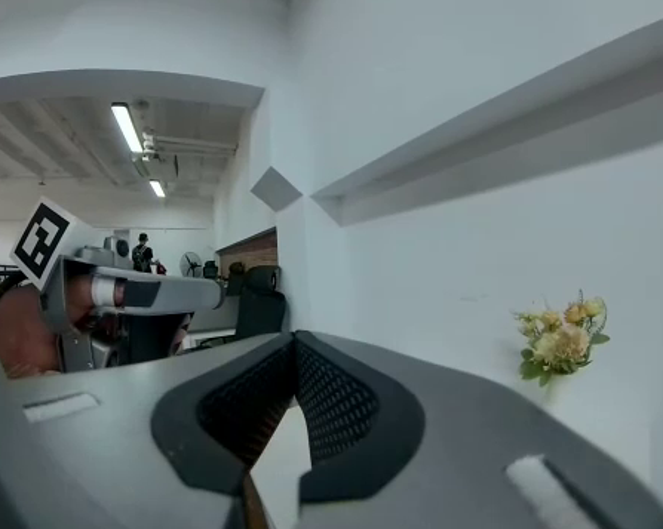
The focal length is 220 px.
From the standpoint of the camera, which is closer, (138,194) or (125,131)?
(125,131)

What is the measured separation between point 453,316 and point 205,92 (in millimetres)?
1602

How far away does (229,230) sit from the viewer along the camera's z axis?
3.428 m

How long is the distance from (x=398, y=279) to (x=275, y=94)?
1.099 meters

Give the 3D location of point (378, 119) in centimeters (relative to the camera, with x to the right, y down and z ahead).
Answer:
(16.5, -45.5, 62.0)

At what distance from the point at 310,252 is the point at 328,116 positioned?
2.037 feet

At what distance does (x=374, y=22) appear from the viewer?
529 mm

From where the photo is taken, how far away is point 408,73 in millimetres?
494

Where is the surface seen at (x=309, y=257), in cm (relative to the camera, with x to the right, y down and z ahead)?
(-10.1, -3.3, 102.6)

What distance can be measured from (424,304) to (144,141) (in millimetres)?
3648

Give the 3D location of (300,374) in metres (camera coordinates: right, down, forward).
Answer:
(-0.015, 0.056, 0.110)

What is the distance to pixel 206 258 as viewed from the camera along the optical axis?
5781mm

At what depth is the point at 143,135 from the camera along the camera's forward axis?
2.008 meters

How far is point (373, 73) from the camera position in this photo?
0.596 metres

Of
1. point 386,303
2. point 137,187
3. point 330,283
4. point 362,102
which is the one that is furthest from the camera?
point 137,187

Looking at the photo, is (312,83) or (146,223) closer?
(312,83)

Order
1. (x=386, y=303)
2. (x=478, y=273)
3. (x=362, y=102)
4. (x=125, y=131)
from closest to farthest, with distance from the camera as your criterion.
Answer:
(x=478, y=273) → (x=362, y=102) → (x=386, y=303) → (x=125, y=131)

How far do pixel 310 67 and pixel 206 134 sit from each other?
115.69 inches

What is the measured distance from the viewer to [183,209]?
5373 mm

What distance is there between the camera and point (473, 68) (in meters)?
0.355

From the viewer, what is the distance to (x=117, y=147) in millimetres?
2827

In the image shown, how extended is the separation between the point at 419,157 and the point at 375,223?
1.039 ft

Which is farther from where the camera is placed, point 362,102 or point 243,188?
point 243,188
